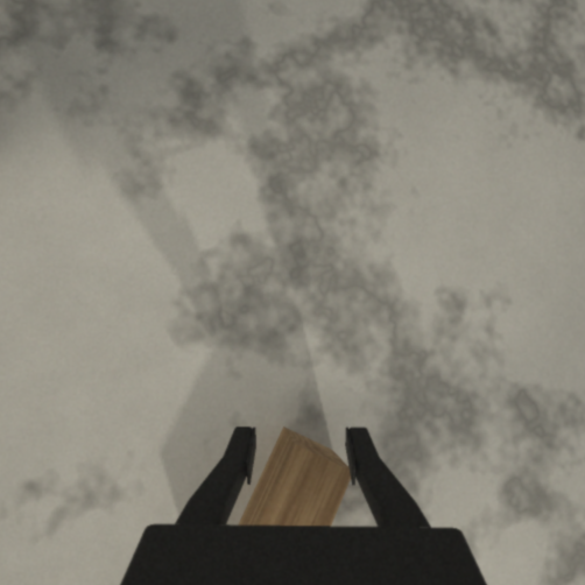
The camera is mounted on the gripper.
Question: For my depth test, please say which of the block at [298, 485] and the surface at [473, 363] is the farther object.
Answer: surface at [473, 363]

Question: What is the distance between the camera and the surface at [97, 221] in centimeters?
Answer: 20.0

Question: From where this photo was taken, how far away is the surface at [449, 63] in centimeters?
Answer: 25.2

